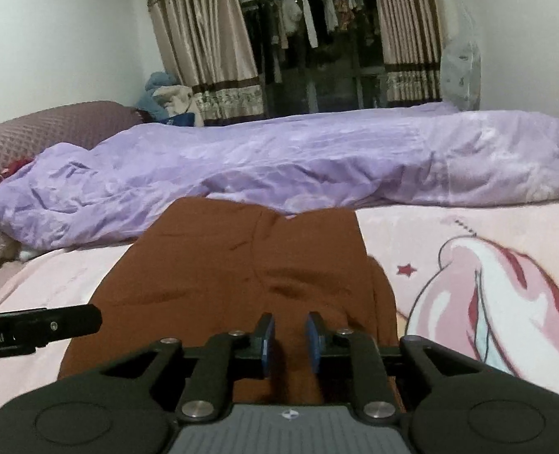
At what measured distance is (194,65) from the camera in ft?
7.572

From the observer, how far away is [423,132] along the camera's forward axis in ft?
2.283

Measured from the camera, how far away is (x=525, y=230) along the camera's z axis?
0.383m

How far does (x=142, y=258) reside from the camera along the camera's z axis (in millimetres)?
285

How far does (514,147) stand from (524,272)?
471mm

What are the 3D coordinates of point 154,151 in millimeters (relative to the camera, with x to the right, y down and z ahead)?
(-640, -391, 1450)

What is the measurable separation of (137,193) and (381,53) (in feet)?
10.681

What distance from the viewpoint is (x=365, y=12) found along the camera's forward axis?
8.362ft

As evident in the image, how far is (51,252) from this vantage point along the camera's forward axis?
0.673 metres

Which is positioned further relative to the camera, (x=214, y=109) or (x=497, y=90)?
(x=214, y=109)

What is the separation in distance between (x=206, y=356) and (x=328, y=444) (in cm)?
4.7

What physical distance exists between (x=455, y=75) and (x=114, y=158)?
244.9 centimetres

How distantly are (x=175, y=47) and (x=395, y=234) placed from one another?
9.384ft

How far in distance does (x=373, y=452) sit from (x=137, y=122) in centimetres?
255.6

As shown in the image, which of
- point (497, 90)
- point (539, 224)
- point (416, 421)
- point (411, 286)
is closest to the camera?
point (416, 421)

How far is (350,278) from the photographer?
20.6cm

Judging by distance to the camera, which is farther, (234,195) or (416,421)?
(234,195)

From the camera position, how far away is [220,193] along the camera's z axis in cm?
64.7

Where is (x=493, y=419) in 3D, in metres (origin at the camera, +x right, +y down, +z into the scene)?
(0.043, 0.038, 0.041)

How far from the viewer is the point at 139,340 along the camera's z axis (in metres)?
0.174

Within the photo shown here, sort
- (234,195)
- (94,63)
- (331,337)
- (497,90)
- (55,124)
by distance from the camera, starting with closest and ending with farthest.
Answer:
1. (331,337)
2. (234,195)
3. (55,124)
4. (497,90)
5. (94,63)

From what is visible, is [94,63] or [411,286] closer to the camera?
[411,286]

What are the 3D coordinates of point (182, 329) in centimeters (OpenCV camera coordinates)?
(-6.1, 6.3, 17.8)
